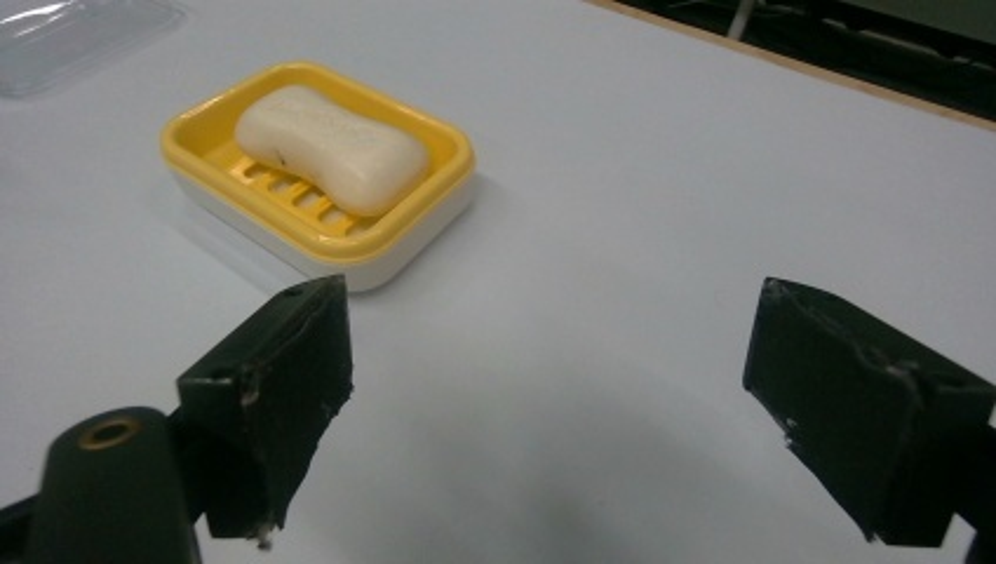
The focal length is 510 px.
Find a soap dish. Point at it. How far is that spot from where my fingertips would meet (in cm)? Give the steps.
Where the fingertips would meet: pixel (537, 311), depth ≈ 11.2 cm
Soap dish: pixel (271, 205), depth ≈ 20.7 cm
Forward = object depth − fingertip depth = 20.7 − 11.2 = 9.5 cm
Right of the fingertips ≈ -10.0 cm
Down from the fingertips ≈ -3.7 cm
Straight-line distance = √(forward² + right² + down²) = √(9.5² + (-10.0)² + (-3.7)²) = 14.3 cm
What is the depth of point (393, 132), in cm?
23.0
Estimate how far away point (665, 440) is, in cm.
19.1
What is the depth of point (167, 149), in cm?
22.6
